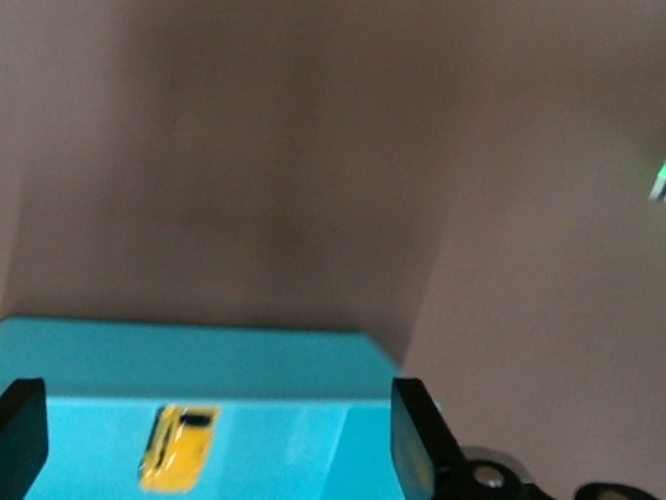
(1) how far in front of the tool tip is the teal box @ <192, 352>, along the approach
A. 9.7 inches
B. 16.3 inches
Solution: A.
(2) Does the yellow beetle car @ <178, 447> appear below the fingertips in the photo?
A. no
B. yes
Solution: B.
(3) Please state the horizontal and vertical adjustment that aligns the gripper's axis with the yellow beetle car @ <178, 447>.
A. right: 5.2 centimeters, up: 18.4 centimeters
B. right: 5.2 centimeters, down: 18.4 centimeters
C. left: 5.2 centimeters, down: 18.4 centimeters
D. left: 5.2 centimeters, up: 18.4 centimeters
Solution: C.
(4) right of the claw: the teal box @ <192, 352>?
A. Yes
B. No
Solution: B.
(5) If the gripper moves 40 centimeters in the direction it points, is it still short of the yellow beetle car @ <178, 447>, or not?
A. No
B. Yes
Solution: A.
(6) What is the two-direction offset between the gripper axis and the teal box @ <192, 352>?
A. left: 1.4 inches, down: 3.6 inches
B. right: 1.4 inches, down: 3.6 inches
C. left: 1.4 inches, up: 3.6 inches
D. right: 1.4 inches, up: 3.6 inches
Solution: A.
